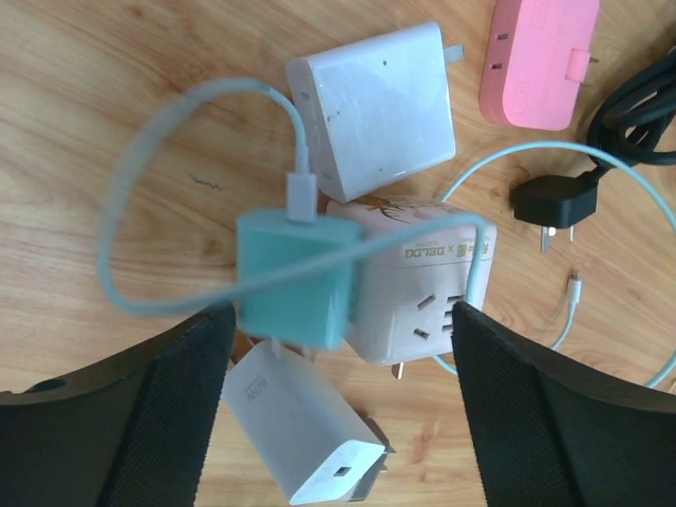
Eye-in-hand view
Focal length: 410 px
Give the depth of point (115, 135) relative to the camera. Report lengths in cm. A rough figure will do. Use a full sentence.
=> The depth of point (115, 135) is 14 cm.
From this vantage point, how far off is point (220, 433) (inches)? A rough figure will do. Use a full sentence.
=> In this image, the depth of point (220, 433) is roughly 8 in.
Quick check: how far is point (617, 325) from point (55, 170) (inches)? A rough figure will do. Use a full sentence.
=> Point (617, 325) and point (55, 170) are 15 in apart.
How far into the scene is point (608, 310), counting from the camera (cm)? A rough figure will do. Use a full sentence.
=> The camera sees point (608, 310) at a depth of 32 cm.
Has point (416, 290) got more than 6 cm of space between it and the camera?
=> Yes.
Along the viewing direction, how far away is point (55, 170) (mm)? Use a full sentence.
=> Point (55, 170) appears at a camera distance of 139 mm.
